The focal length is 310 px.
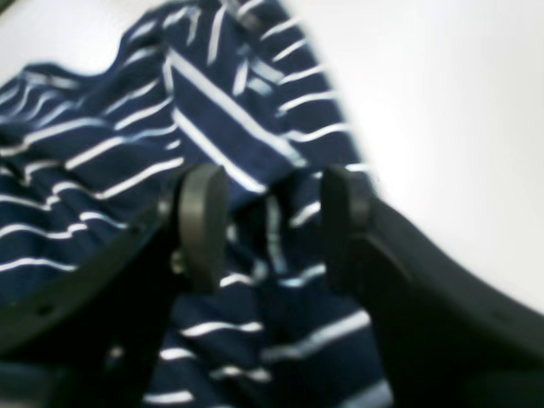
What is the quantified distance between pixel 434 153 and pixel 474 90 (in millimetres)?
49

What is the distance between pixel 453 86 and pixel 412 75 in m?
0.025

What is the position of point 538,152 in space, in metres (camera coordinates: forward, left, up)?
(0.159, -0.136, 0.026)

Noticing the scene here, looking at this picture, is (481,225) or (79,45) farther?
(79,45)

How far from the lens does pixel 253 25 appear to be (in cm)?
23.7

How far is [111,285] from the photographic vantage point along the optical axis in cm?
6.4

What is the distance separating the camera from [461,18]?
0.205m

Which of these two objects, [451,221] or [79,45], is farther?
[79,45]

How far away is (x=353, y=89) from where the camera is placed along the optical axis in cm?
20.1

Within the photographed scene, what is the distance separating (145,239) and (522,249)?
0.527 ft

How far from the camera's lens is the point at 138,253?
72mm

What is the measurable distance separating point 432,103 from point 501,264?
9.8cm

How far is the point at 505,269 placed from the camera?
14.0 centimetres

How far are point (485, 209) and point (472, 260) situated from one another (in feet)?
0.089

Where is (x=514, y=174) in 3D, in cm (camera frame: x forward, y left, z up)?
(15.7, -12.2, 1.5)

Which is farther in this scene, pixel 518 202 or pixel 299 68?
pixel 299 68

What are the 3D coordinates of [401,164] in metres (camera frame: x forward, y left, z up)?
(0.173, -0.072, 0.022)

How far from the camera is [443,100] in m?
0.184

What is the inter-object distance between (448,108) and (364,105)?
0.156 ft

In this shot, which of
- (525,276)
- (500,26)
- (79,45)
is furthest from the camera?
(79,45)

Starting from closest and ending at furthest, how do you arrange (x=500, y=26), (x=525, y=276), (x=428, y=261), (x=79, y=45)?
(x=428, y=261) < (x=525, y=276) < (x=500, y=26) < (x=79, y=45)

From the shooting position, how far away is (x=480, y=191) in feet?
0.516

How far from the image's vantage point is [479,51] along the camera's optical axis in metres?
0.192
